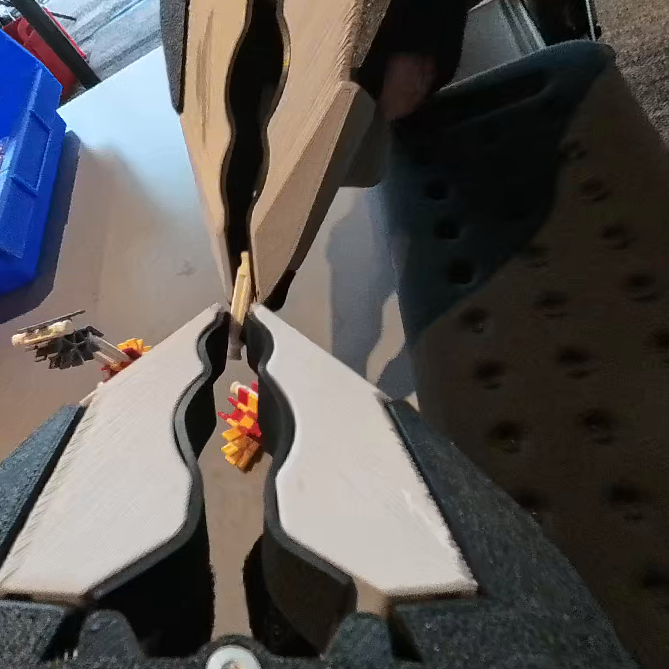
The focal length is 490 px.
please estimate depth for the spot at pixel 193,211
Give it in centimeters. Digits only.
30.8
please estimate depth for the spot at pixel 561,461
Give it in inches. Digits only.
6.2
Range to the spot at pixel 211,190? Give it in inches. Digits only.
5.9
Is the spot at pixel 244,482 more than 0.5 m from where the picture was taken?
no
